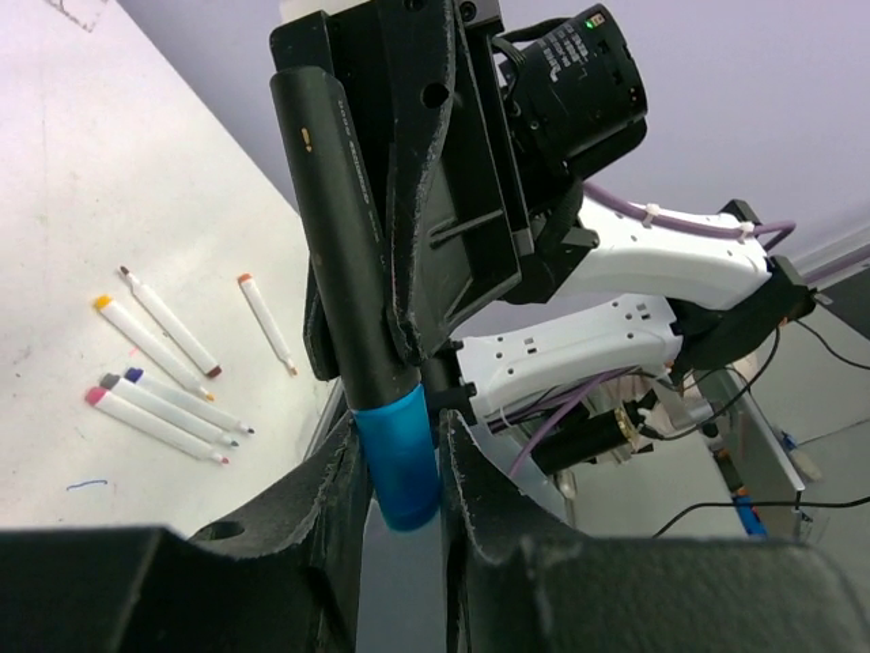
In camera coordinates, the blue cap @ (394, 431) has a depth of 120 millimeters.
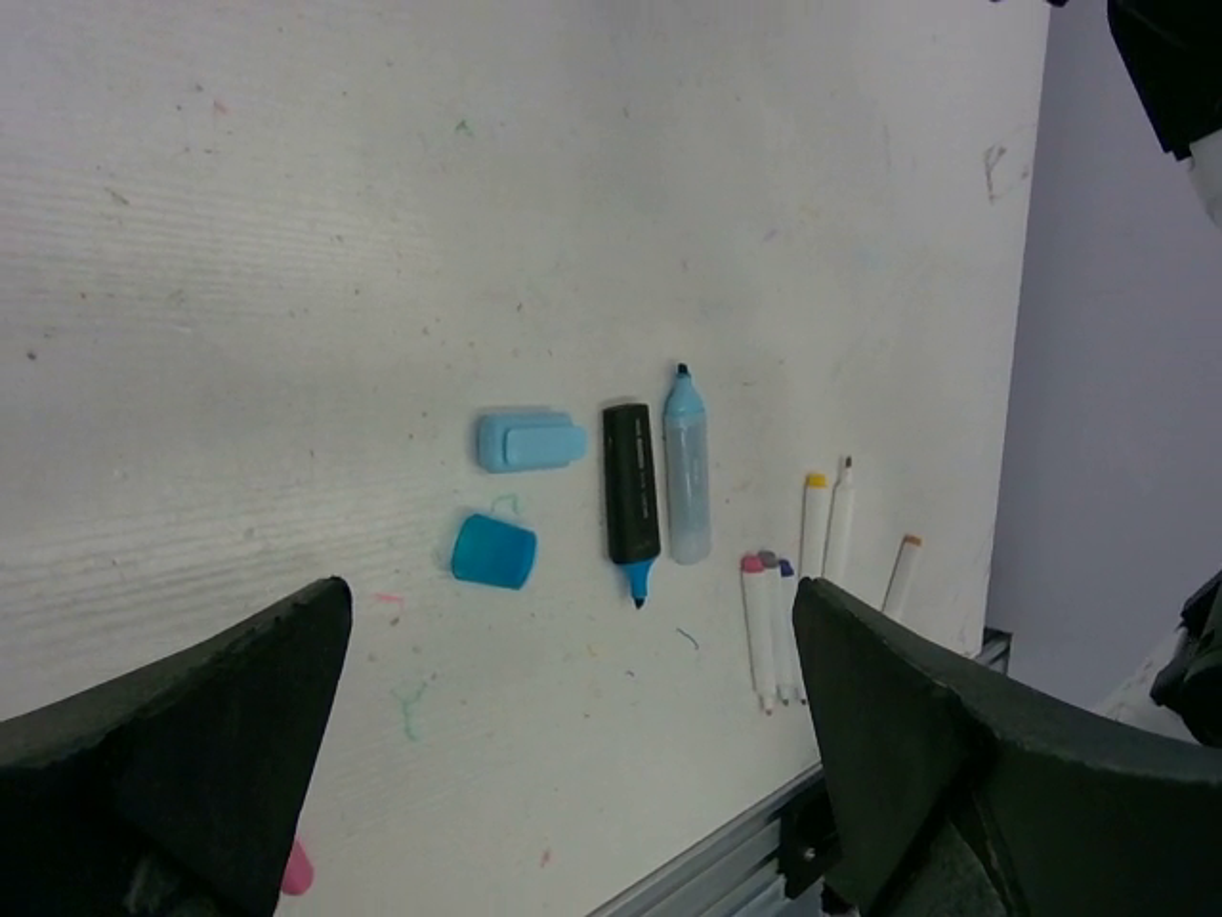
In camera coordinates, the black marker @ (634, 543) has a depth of 350 millimeters.
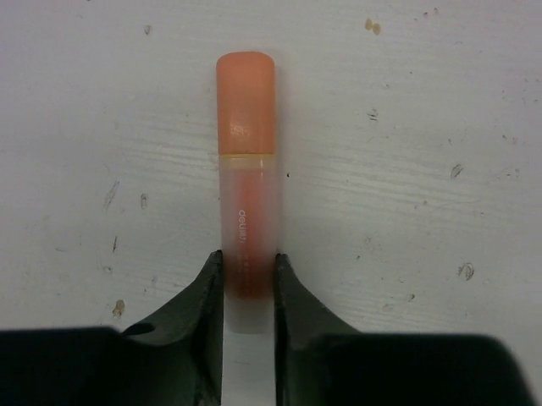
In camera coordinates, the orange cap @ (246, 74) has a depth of 128 millimeters.
